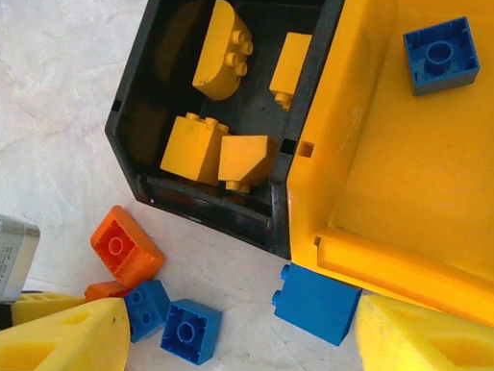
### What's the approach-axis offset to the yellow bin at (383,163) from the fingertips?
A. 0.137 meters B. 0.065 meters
A. 0.137 meters

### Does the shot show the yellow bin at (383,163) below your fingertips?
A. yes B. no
B. no

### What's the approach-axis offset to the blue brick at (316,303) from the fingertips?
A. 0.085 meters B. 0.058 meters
A. 0.085 meters

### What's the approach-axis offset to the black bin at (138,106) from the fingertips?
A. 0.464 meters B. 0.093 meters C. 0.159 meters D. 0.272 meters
C. 0.159 meters

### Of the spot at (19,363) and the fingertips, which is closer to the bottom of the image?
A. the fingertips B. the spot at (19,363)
B. the spot at (19,363)

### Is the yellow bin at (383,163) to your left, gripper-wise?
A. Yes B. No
B. No

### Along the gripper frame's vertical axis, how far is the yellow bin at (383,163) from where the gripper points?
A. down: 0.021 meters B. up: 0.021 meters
A. down: 0.021 meters

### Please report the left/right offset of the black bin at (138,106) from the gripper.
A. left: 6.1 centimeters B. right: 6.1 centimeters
A. left: 6.1 centimeters

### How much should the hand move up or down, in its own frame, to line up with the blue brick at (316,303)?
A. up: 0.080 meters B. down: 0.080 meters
B. down: 0.080 meters

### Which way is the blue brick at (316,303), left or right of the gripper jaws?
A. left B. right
B. right

